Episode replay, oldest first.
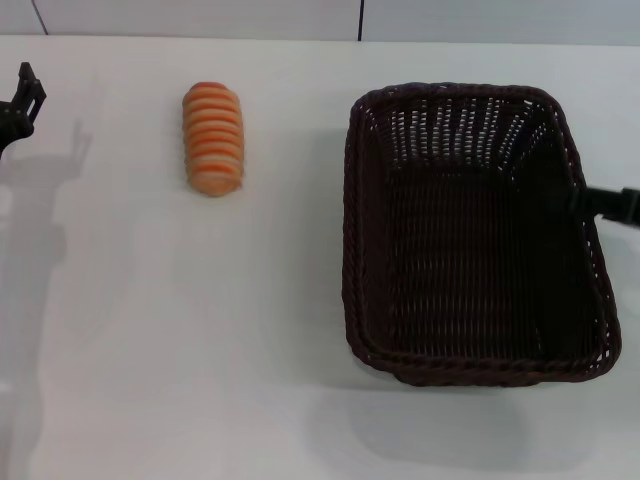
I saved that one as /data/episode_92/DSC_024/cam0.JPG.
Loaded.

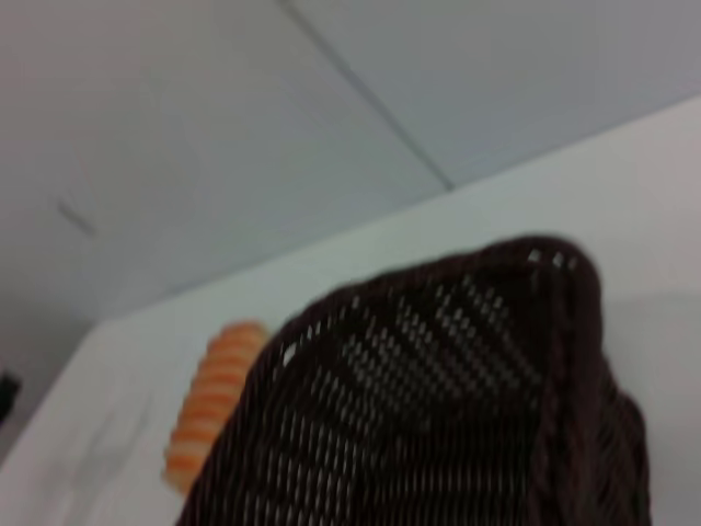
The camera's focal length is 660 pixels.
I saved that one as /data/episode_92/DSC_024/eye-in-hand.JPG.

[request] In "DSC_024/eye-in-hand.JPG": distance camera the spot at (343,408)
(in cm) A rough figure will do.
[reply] 39 cm
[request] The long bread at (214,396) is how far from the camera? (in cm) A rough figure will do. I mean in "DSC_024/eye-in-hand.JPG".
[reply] 49 cm
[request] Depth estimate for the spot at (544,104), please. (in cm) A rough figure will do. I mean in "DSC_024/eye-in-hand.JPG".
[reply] 43 cm
